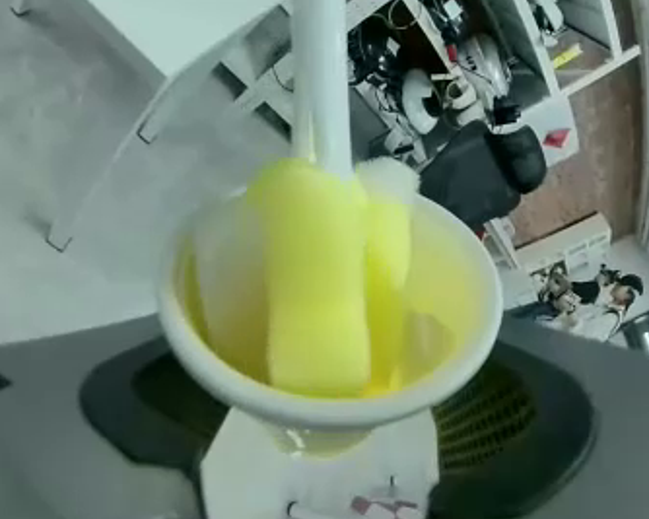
How far does the camera sit from the point at <570, 100>? A rough figure will do.
171 cm.
How far from the camera would you say the point at <480, 154> is? A rough figure will do.
108 cm.
Check whether the point at <554, 84> lies at a greater depth than the point at <142, 96>. (yes/no)
Yes.
Can you estimate how far the point at <482, 65> is from the point at <554, 84>? A rough figure will do.
42 cm.
Find the real distance, not the image one, between the point at <480, 154> and the point at <570, 100>. A rough figure will do.
169 cm.
